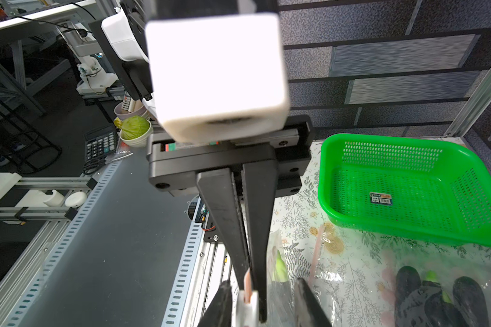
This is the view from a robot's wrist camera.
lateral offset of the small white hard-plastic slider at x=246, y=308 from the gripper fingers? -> 0.7 cm left, approximately.
